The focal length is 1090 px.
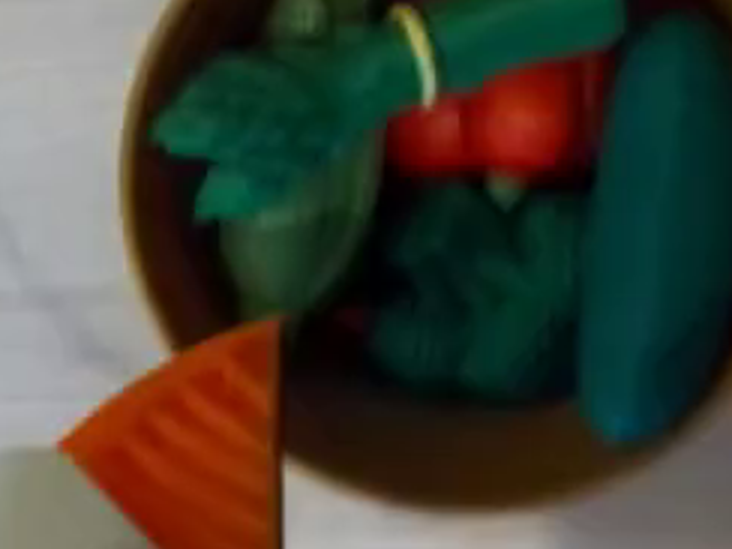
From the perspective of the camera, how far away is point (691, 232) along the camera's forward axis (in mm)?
223

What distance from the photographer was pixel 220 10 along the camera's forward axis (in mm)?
224

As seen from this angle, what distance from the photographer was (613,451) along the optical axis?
0.763 feet

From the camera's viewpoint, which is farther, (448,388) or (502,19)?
(448,388)

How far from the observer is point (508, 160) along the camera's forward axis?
245mm

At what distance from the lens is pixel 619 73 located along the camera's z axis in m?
0.236

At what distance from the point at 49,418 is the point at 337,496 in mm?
101

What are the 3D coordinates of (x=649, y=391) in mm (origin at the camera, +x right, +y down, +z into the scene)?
(56, 24, 224)

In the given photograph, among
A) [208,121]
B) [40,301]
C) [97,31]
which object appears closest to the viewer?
[208,121]

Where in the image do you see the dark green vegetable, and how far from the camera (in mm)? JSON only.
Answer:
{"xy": [670, 214], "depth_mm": 223}

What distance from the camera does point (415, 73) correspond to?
0.221m

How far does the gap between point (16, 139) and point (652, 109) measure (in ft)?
0.647

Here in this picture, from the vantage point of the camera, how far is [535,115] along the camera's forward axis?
0.785 ft

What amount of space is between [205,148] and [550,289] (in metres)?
0.083

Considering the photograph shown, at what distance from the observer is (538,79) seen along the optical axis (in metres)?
0.237

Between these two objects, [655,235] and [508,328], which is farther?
[508,328]

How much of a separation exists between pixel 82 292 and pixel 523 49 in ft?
0.586

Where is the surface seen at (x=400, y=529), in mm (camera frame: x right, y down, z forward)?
(11, 83, 351)

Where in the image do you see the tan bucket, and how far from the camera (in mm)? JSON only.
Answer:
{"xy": [463, 172], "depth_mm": 255}
